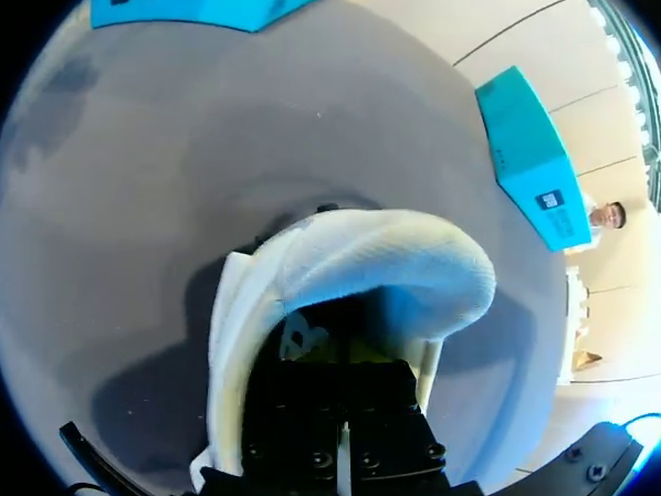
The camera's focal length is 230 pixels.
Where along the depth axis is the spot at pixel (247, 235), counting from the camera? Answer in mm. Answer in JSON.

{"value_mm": 141}

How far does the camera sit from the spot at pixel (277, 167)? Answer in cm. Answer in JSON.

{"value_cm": 15.7}

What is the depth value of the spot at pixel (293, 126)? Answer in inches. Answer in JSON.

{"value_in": 6.6}

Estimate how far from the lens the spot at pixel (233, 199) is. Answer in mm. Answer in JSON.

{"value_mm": 141}

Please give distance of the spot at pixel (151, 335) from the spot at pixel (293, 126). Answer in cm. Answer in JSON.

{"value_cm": 18.1}

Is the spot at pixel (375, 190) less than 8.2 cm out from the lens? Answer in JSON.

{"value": false}

